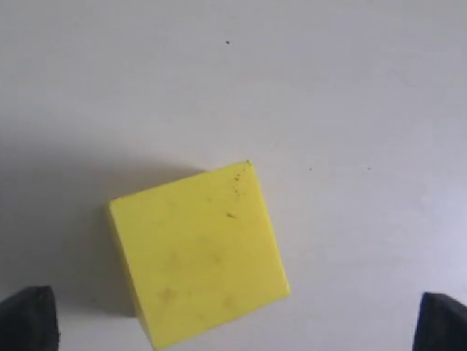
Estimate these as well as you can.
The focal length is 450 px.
width of the yellow cube near column 195, row 236 in scene: 5.9 cm
depth of the yellow cube near column 195, row 236: 17.5 cm
